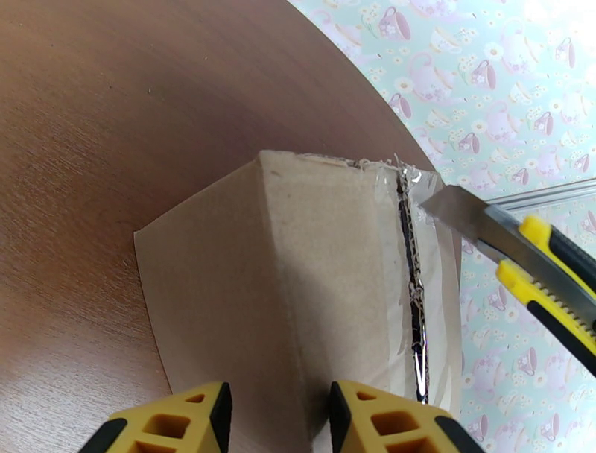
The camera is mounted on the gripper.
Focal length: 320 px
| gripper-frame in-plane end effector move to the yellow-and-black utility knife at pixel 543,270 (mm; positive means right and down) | [+88, -37] |
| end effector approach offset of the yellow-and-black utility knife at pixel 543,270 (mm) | 5 |
